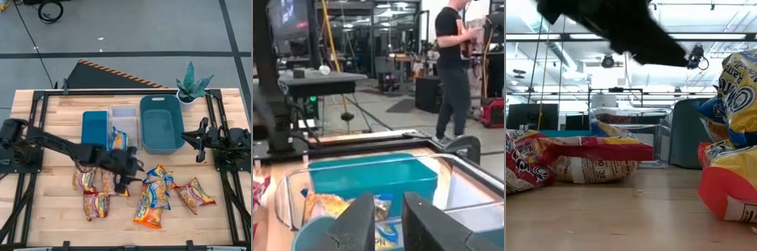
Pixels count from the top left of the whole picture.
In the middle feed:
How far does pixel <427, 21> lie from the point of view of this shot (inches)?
209.7in

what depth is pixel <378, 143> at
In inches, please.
32.1in

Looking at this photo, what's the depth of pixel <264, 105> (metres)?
0.282m

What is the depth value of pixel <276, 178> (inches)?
25.5in

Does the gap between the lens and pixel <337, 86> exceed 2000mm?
no

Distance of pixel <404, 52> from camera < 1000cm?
yes

